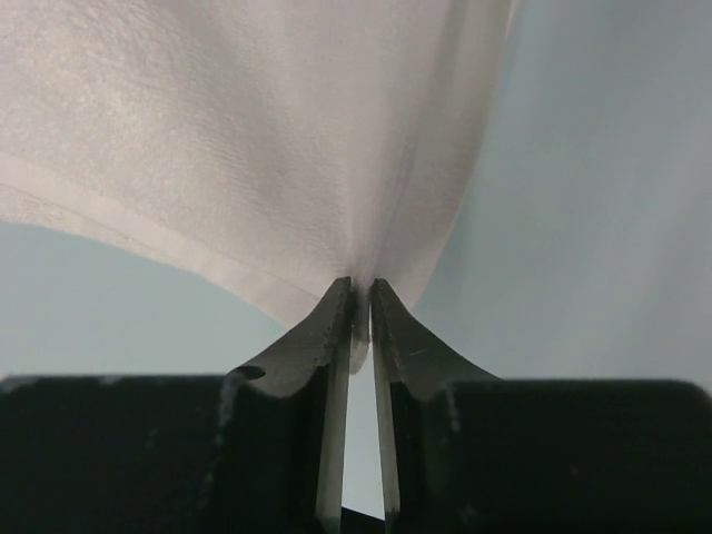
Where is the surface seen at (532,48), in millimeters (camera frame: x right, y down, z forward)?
(72, -82, 171)

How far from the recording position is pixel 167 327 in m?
0.26

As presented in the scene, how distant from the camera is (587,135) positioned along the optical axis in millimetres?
173

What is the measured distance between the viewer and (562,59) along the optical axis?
0.555 ft

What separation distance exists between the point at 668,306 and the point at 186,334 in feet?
0.79

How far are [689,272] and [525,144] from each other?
85mm

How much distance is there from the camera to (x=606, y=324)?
189 mm

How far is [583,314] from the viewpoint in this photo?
19.1cm

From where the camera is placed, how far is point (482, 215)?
19.2 cm

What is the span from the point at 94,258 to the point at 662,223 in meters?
0.29

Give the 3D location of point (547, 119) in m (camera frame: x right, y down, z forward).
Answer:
(0.080, -0.056, 0.176)

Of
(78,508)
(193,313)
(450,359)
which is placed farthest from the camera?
(193,313)

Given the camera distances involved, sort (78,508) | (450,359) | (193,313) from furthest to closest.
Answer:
(193,313), (450,359), (78,508)

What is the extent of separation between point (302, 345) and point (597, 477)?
0.206 feet

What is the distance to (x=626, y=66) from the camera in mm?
164

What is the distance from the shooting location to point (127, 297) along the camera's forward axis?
0.26 metres

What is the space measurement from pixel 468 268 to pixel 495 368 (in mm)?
51

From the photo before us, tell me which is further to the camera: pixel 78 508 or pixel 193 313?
pixel 193 313

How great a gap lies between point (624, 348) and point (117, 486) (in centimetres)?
21.2

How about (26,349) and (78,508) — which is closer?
(78,508)

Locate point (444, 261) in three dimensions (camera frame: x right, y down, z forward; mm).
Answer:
(44, 2, 202)

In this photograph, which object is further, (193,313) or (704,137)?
(193,313)

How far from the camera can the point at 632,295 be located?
18.3 centimetres
